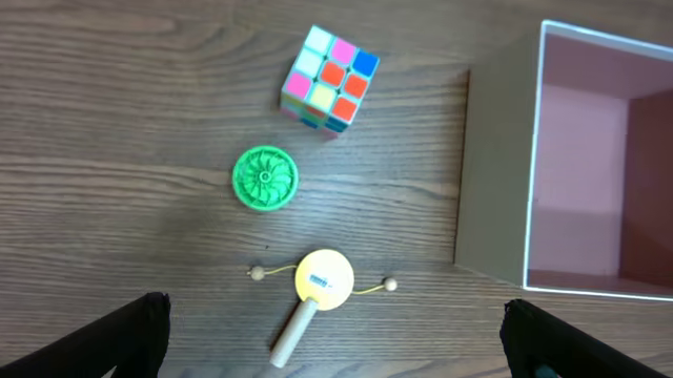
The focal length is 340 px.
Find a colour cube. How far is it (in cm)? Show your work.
Position in the image: (330, 75)
Edge pixels: (307, 125), (347, 42)
Apparent span = sqrt((347 - 307)^2 + (125 - 42)^2) = 92 px
Actual span: about 7.2 cm
Distance from the camera = focal length * actual span / apparent span = 340 * 7.2 / 92 = 26.6 cm
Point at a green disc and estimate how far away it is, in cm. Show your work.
Position in the image: (265, 176)
Edge pixels: (232, 178), (298, 178)
Apparent span = 298 - 232 = 66 px
Actual span: about 5.0 cm
Distance from the camera = focal length * actual span / apparent span = 340 * 5.0 / 66 = 25.8 cm
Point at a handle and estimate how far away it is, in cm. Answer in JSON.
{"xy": [284, 348], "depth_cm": 27.1}
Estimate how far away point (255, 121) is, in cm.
28.9
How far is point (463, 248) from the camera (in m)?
0.306
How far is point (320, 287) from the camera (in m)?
0.284
